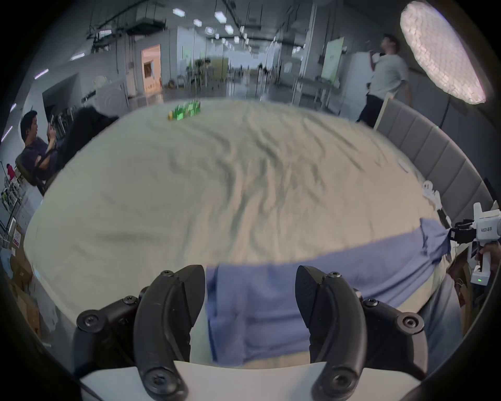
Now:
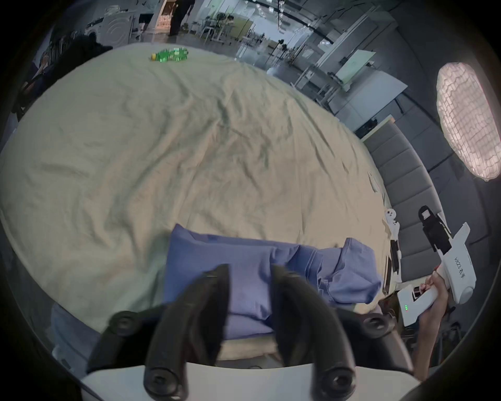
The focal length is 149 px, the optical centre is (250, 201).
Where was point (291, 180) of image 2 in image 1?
[347, 192]
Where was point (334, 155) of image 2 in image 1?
[364, 155]
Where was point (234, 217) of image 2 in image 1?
[323, 238]
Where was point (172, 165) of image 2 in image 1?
[254, 209]
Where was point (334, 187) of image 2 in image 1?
[377, 184]
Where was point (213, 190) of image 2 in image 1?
[298, 221]
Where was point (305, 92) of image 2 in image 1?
[304, 105]
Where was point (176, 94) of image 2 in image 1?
[217, 144]
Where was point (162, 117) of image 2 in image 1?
[219, 169]
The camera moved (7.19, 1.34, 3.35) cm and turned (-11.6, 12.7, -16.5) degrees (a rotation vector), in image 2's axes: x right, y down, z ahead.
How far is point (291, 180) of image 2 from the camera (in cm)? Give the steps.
Same point in image 1: (347, 192)
Lens distortion: too large to triangulate
Depth by eye ~ 29.5 cm
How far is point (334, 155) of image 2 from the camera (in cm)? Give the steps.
Same point in image 1: (364, 155)
Lens distortion: too large to triangulate
Depth by eye ~ 47.4 cm
